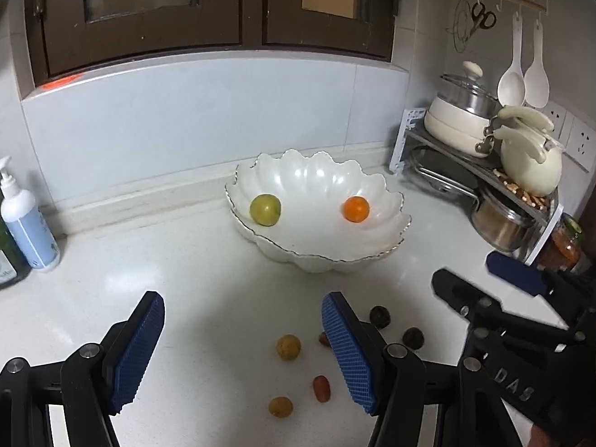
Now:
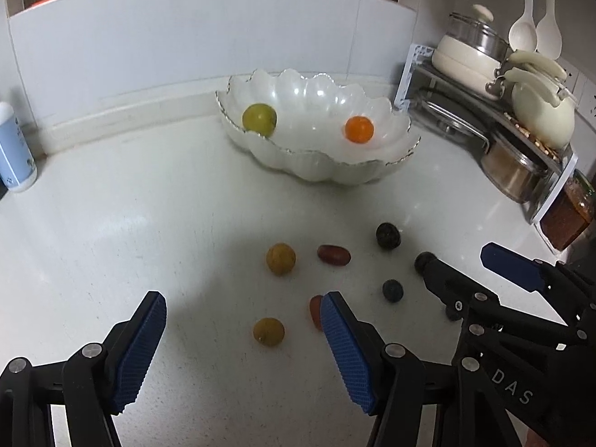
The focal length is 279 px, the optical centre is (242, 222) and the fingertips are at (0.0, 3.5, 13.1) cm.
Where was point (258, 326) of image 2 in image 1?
[272, 404]
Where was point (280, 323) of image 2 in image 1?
[289, 400]
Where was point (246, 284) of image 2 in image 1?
[260, 369]
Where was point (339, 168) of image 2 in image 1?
[338, 264]
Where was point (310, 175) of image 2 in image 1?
[313, 269]
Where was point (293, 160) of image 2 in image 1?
[296, 259]
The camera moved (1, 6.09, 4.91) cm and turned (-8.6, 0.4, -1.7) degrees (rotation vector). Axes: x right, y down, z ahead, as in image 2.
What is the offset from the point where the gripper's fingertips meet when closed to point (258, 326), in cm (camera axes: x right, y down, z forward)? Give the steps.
Match in image 1: (272, 404)
Lens distortion: too large to triangulate
Depth by eye ≈ 19.7 cm
Right of the camera ≈ 1.2 cm
Down from the camera ≈ 7.7 cm
From the fingertips = (right, down, depth) − fingertips = (1.2, 7.7, 19.7) − (0.0, 3.5, 13.1) = (1.2, 4.2, 6.6) cm
Is that point where the fingertips would close? no
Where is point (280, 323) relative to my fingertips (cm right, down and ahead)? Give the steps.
Match in image 1: (289, 400)
Lens distortion: too large to triangulate
Depth by eye ≈ 20.0 cm
Right of the camera ≈ 2.9 cm
Down from the camera ≈ 7.6 cm
From the fingertips = (right, down, depth) − fingertips = (2.9, 7.6, 20.0) − (0.0, 3.5, 13.1) = (2.9, 4.1, 6.9) cm
Is that point where the fingertips would close? no
